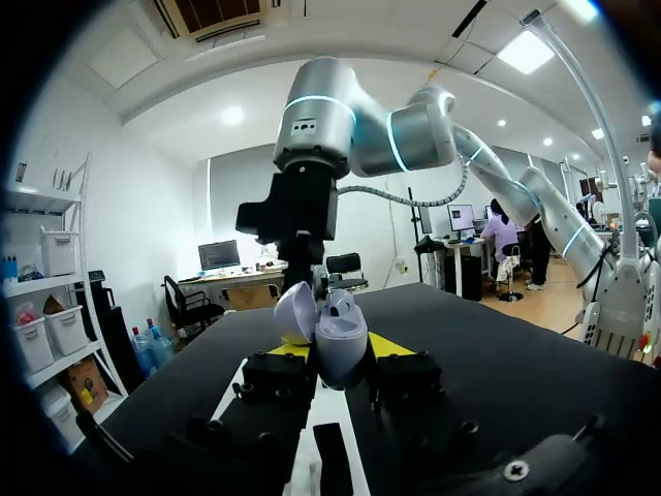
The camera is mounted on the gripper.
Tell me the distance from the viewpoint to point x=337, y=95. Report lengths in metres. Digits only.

0.217

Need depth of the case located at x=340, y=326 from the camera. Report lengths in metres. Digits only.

0.101

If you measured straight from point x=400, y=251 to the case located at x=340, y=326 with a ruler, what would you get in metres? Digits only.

2.970

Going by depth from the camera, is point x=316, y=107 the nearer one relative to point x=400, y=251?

Yes

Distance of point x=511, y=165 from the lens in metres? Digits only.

3.136

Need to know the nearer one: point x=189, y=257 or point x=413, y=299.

point x=413, y=299

